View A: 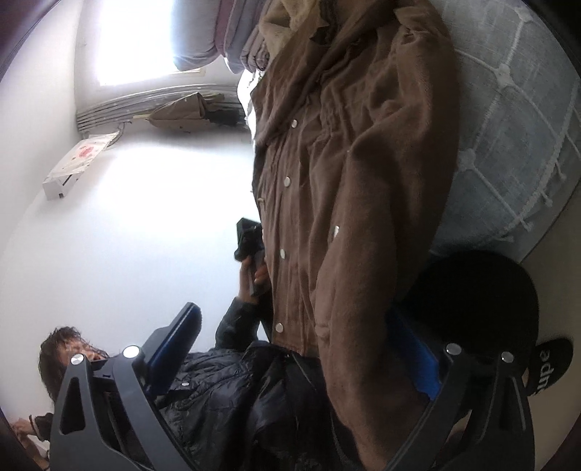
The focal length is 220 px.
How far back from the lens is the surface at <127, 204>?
Approx. 4.4 feet

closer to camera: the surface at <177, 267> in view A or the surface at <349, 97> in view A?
The surface at <349, 97> in view A

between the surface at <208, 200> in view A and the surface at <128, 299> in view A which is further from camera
The surface at <208, 200> in view A

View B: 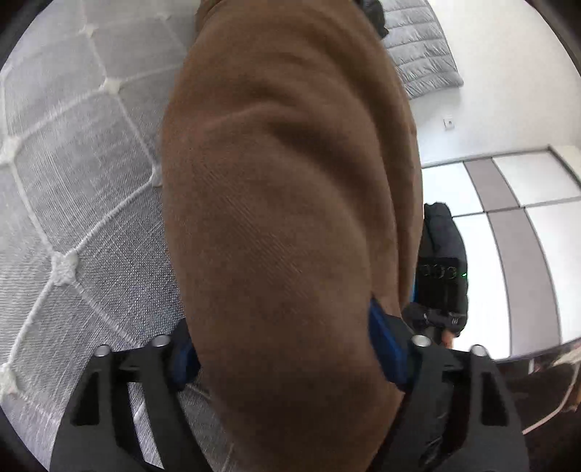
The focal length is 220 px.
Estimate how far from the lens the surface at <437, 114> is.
Approx. 4.2 feet

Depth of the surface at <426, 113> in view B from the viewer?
Approx. 4.3 feet

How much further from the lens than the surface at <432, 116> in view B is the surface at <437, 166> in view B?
Approx. 1.0 feet

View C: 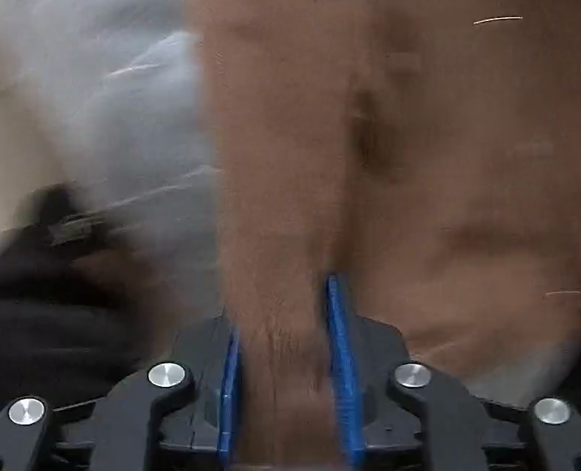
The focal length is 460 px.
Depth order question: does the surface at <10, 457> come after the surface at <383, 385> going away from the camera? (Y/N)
N

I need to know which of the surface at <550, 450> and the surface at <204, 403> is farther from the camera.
The surface at <204, 403>

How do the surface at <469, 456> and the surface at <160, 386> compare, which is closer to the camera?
The surface at <469, 456>

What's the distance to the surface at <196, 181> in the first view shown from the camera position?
Approx. 5.6 feet

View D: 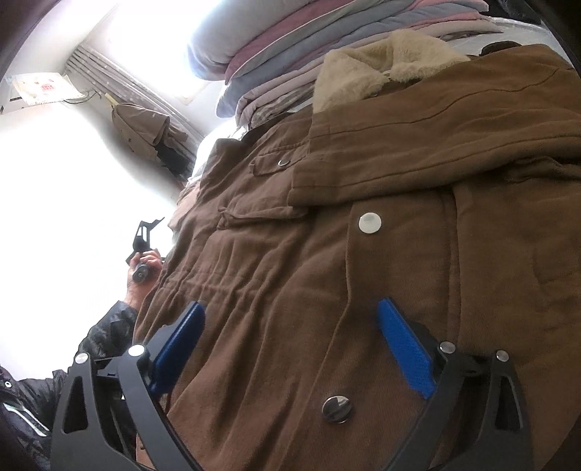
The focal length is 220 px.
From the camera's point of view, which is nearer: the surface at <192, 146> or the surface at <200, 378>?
The surface at <200, 378>

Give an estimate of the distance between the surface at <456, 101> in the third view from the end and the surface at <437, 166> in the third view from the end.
Approx. 2.1 feet

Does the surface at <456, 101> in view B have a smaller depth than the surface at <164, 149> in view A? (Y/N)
Y

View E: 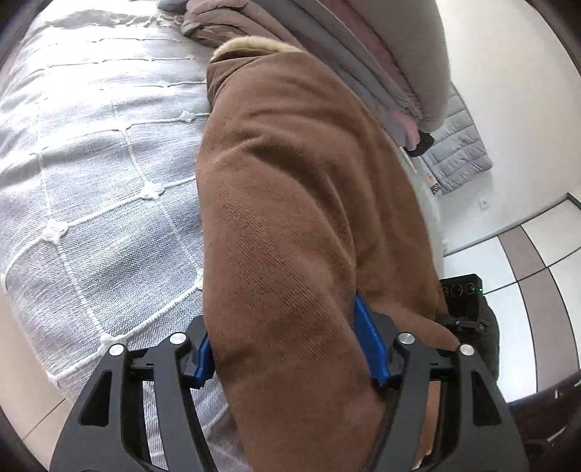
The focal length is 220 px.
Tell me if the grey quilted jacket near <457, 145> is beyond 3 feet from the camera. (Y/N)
Y

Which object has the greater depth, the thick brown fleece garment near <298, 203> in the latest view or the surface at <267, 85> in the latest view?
The surface at <267, 85> in the latest view

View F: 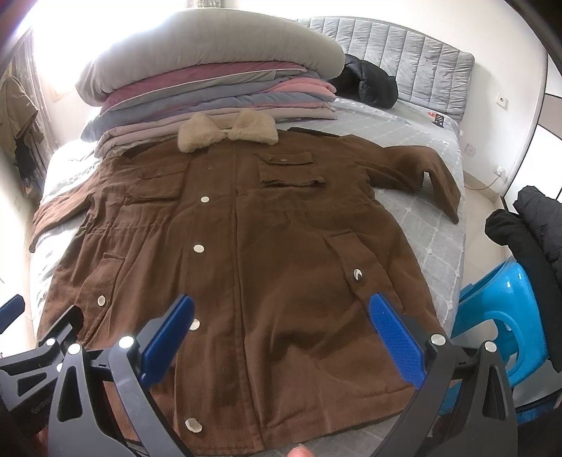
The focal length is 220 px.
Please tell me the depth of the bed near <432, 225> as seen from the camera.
Approx. 1.2 feet

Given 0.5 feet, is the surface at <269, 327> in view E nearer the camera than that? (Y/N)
Y

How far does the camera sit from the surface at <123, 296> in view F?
Approx. 0.7 feet

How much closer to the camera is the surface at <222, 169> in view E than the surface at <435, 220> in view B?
1.3 feet

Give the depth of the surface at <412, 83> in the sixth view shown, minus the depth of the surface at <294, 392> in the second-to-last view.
3.2 feet

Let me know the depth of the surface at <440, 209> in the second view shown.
Approx. 1.7 feet

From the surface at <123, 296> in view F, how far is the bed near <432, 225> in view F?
Approx. 1.8 feet

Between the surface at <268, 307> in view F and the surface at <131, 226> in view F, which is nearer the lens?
The surface at <268, 307> in view F

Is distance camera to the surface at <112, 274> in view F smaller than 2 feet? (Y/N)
Y

